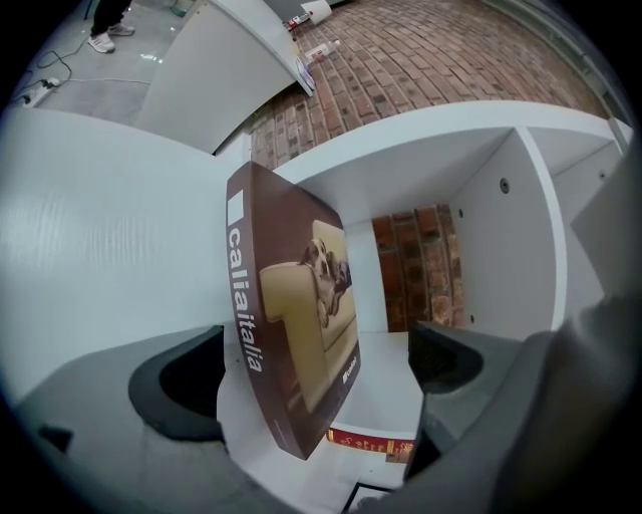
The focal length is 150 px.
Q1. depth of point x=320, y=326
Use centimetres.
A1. Estimated at 12.6 centimeters.

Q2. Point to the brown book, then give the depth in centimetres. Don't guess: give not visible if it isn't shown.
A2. x=291, y=300, 10.1 centimeters

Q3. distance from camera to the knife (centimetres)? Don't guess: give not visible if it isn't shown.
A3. not visible

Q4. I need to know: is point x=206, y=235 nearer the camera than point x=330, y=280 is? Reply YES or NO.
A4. YES.

